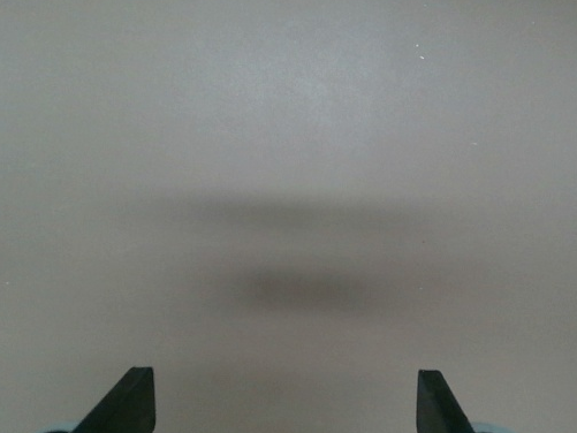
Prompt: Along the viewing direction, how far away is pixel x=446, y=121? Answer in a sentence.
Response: Seen from the camera, pixel x=446, y=121 lies at a depth of 17.1 inches.

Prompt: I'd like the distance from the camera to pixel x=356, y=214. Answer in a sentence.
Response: Pixel x=356, y=214 lies at roughly 18.0 inches from the camera.

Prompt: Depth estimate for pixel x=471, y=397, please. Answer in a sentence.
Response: From the look of it, pixel x=471, y=397 is 19.8 inches from the camera.

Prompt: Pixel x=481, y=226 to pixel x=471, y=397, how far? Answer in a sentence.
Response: The actual distance between pixel x=481, y=226 and pixel x=471, y=397 is close to 8.1 inches.

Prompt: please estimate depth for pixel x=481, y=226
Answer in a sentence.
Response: The range from the camera to pixel x=481, y=226 is 17.8 inches.

